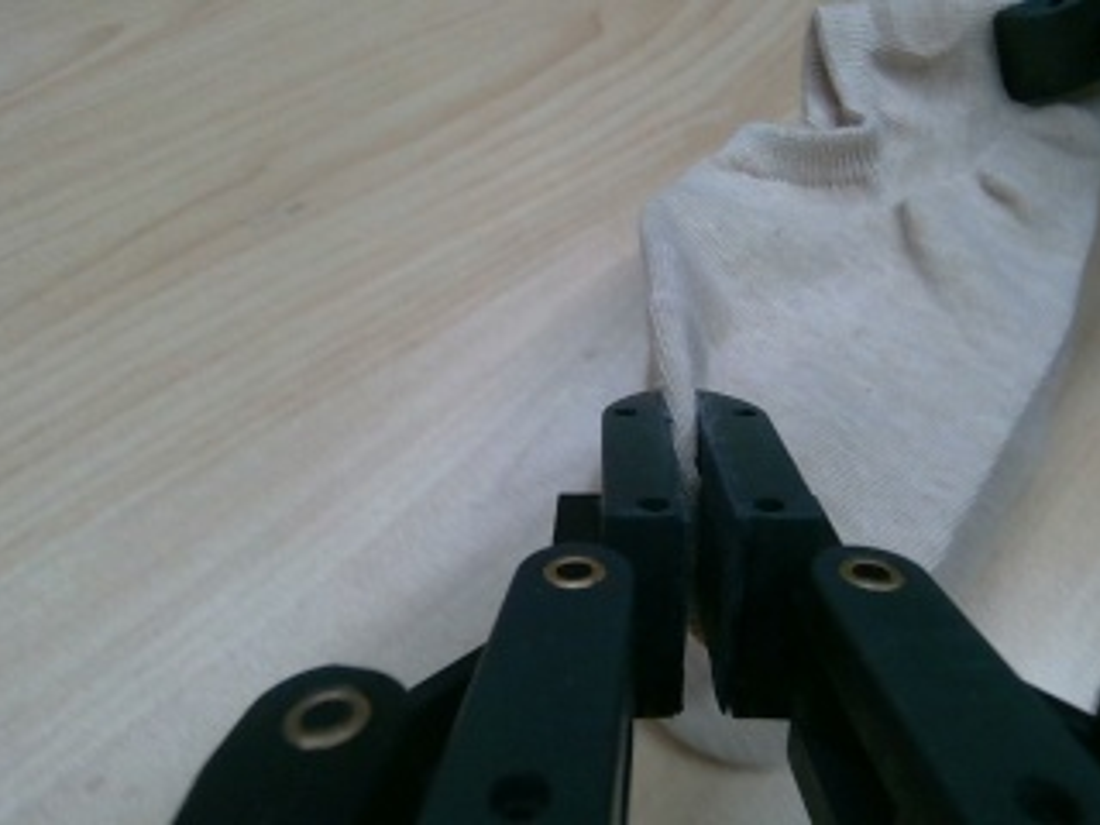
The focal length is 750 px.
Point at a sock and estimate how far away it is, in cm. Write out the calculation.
Position in the image: (864, 245)
Edge pixels: (712, 158), (1061, 344)
Size in pixels = √((1061 − 712)² + (344 − 158)²) = 395 px
Actual size ≈ 8.4 cm
Depth = focal length × actual size ÷ size in pixels = 750 × 8.4 ÷ 395 = 15.9 cm
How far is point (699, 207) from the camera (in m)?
0.162
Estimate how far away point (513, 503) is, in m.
0.164
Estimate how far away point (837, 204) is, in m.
0.167
